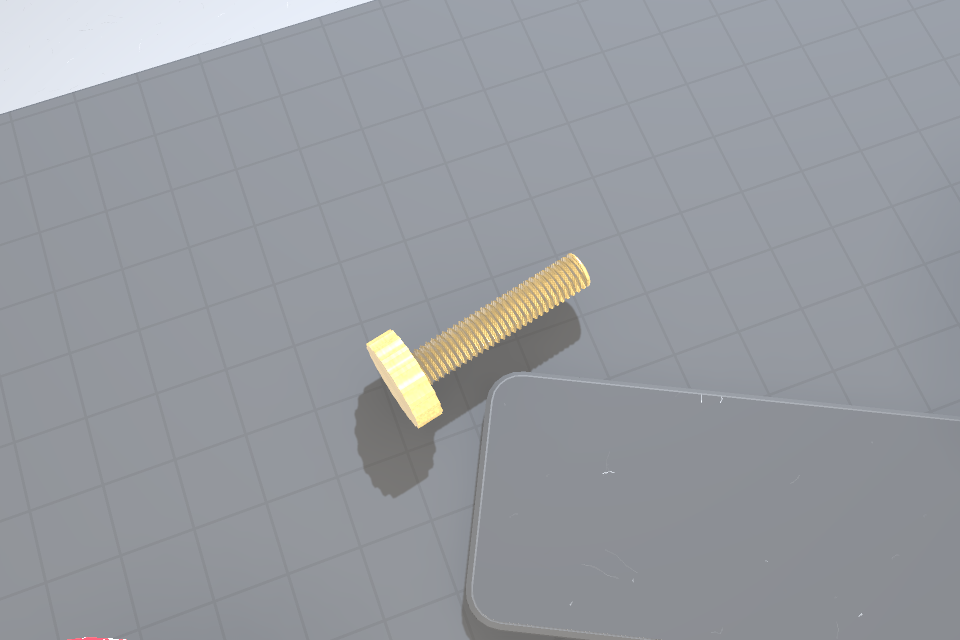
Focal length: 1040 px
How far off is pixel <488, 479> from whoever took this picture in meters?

About 0.299 metres.

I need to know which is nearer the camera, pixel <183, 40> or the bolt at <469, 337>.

The bolt at <469, 337>.

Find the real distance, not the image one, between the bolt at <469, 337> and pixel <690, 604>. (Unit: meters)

About 0.097 metres.

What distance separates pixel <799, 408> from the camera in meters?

About 0.307 metres.

